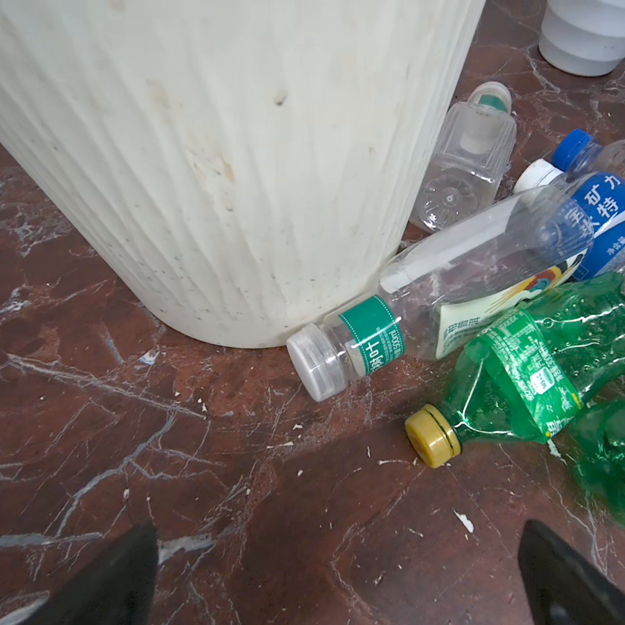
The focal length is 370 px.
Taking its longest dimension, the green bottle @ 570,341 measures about 150 mm.
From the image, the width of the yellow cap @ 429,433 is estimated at 22 mm.
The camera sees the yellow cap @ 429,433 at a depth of 203 mm.
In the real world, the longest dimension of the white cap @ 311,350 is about 38 mm.
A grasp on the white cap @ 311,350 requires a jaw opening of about 23 mm.
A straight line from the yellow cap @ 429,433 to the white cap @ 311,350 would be 77 mm long.
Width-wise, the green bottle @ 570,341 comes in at 66 mm.
